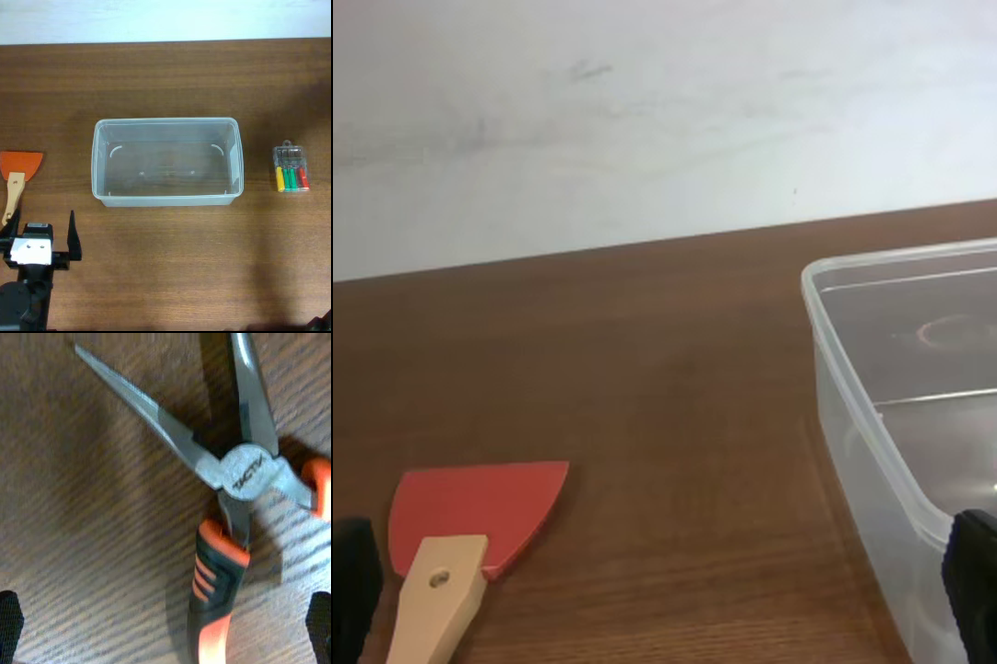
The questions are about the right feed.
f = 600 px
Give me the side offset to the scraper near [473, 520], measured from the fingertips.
About 9.9 centimeters left, I think.
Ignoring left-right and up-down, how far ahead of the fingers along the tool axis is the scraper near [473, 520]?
16.1 centimeters from the fingertips.
